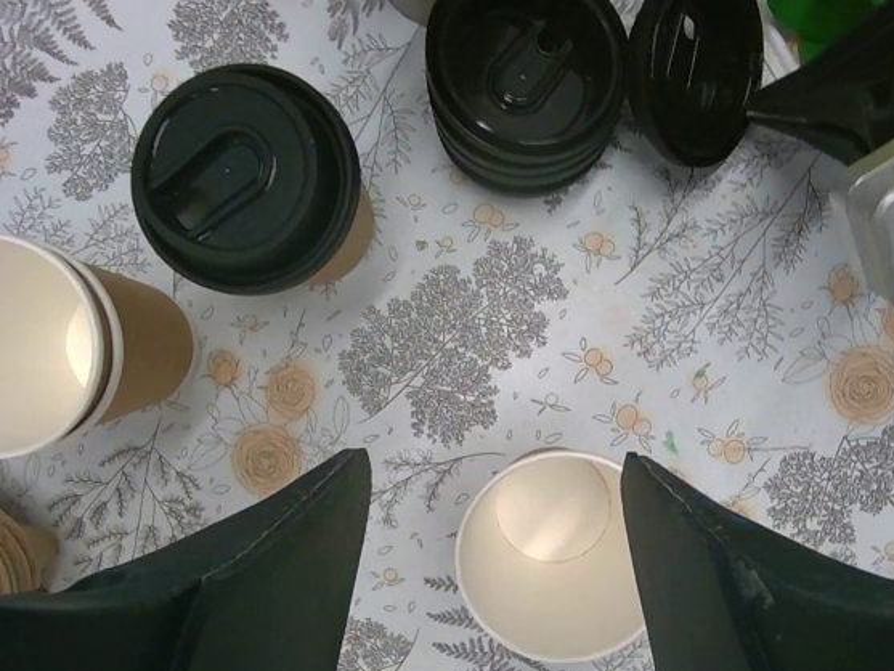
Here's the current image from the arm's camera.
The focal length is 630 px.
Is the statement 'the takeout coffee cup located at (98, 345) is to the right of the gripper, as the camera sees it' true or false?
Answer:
False.
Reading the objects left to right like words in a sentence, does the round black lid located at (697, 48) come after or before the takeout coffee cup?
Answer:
After.
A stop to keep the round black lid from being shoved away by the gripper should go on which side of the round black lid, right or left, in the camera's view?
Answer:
Right.
